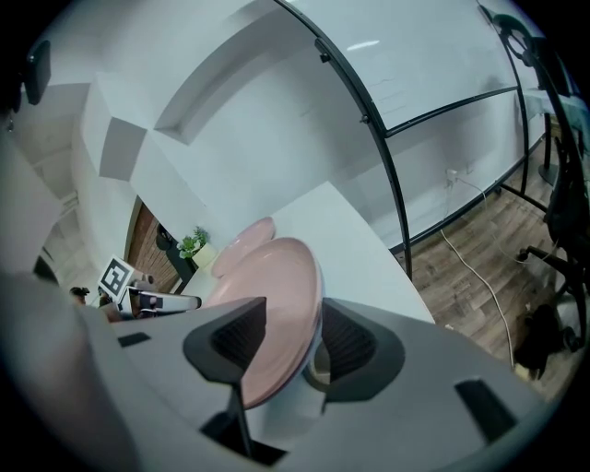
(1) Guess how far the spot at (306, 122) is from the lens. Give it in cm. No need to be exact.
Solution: about 54 cm
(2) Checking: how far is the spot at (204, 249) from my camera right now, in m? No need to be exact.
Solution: about 0.61 m
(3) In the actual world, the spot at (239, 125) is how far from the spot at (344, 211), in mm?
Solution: about 660 mm
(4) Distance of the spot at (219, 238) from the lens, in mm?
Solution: about 679 mm
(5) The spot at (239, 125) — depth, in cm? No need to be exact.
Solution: about 56 cm
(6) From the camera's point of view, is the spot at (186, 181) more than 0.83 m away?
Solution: no
